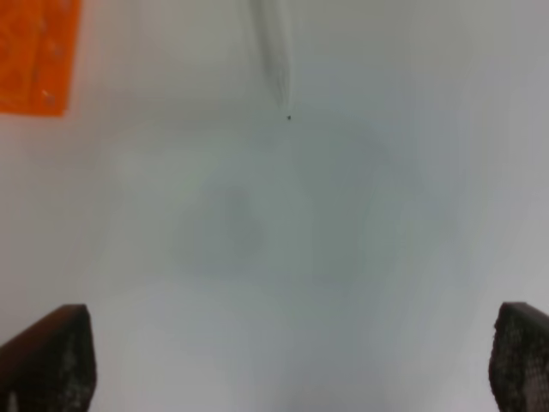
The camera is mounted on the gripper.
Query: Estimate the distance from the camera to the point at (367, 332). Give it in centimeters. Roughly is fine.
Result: 35 cm
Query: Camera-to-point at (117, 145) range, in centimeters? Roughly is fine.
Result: 37 cm
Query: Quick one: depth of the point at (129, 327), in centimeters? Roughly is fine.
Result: 36 cm
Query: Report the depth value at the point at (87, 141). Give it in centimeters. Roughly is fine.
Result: 38 cm
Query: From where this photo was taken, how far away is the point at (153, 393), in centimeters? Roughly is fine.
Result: 35 cm
